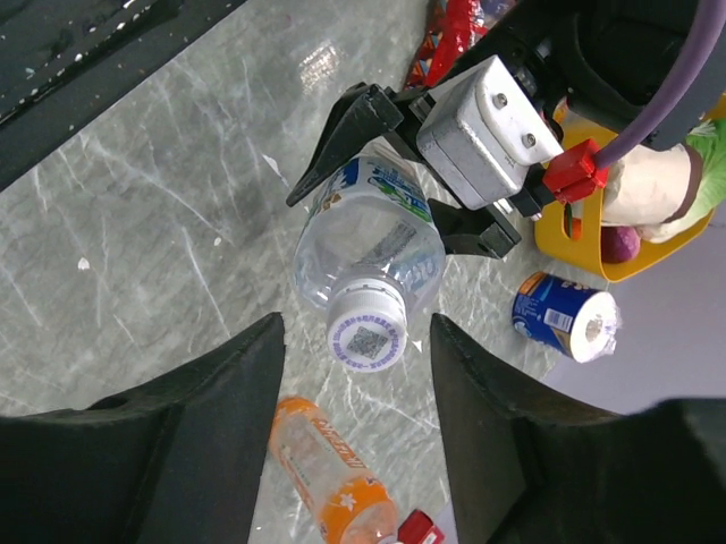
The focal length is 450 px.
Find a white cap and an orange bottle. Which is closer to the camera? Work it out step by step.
White cap: pixel (366, 311), depth ≈ 15.9 cm
Orange bottle: pixel (352, 507), depth ≈ 35.2 cm
Compare the depths: 15.9 < 35.2
Closer: white cap
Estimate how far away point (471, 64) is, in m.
0.246
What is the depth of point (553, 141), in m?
0.184
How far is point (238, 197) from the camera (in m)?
0.409
